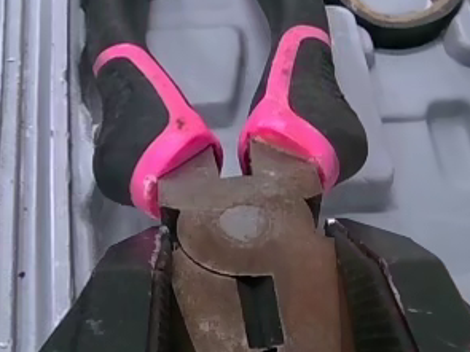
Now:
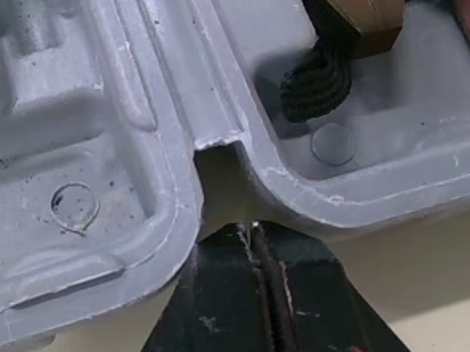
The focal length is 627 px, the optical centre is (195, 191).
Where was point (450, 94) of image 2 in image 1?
out of view
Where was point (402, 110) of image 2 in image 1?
out of view
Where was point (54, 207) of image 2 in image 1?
out of view
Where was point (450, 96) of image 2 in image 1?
out of view
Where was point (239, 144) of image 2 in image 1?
out of view
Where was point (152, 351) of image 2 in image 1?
on the gripper
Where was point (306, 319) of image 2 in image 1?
on the gripper
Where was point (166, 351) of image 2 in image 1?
on the gripper
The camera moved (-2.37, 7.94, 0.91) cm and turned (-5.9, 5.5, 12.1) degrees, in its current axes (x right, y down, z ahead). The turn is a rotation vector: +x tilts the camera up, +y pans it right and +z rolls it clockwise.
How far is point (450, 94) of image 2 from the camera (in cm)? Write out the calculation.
In image 1: out of view, so can't triangulate
Estimated depth ≈ 11.6 cm
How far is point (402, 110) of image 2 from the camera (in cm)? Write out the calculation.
In image 1: out of view, so can't triangulate
Estimated depth ≈ 11.4 cm
